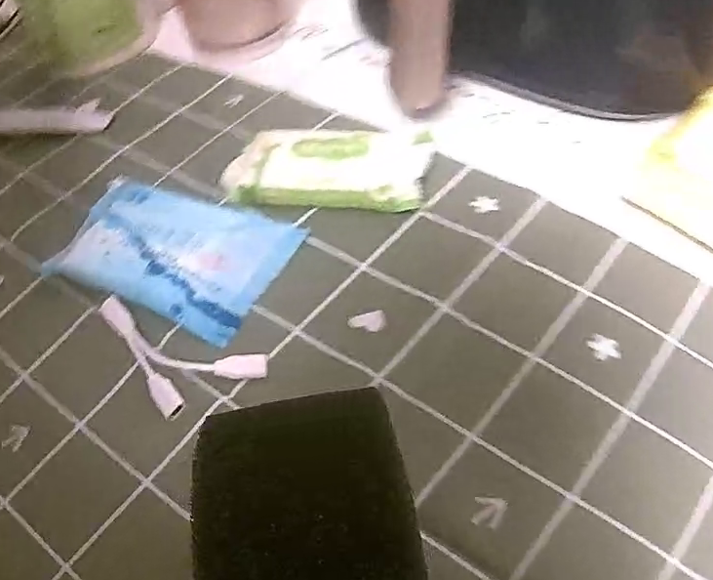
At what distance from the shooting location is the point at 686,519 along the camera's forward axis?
0.858 ft

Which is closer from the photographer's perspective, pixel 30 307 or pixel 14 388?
pixel 14 388

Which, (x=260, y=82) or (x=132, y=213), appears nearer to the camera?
(x=132, y=213)

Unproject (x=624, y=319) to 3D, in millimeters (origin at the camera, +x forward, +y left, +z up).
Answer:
(331, -126, -11)

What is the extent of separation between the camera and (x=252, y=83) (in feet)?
1.612

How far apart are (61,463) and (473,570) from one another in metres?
0.184

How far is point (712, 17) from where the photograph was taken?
386 mm

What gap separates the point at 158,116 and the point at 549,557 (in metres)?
0.370

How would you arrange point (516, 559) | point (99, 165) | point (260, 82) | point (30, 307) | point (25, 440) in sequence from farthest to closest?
1. point (260, 82)
2. point (99, 165)
3. point (30, 307)
4. point (25, 440)
5. point (516, 559)

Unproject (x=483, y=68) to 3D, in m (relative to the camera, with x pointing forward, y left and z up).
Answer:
(0.445, -0.079, 0.142)

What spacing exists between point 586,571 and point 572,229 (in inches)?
7.26

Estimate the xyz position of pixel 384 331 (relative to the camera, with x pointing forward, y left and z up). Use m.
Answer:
(0.335, -0.013, -0.019)

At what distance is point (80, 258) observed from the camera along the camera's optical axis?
365 millimetres

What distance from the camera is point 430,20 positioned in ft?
1.215

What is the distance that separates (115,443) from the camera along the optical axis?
30.5 cm

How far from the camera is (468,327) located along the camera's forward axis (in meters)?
0.333

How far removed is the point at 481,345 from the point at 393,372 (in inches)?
1.65

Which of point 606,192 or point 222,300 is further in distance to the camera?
point 606,192

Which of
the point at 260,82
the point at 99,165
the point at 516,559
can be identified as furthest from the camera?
the point at 260,82

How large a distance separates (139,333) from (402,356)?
127 millimetres

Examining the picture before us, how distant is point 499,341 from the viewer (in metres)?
0.327

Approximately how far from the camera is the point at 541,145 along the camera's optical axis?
0.422 m

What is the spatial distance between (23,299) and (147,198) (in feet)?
0.287
